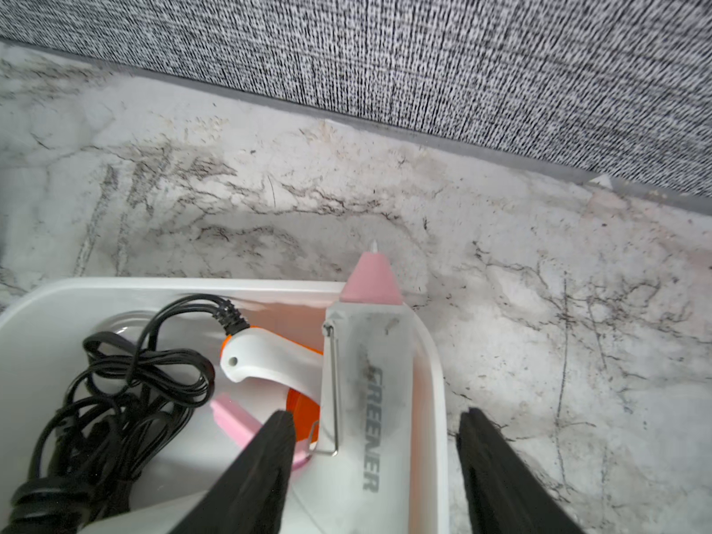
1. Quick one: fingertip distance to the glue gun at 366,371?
I'd put it at 3.0 centimetres.
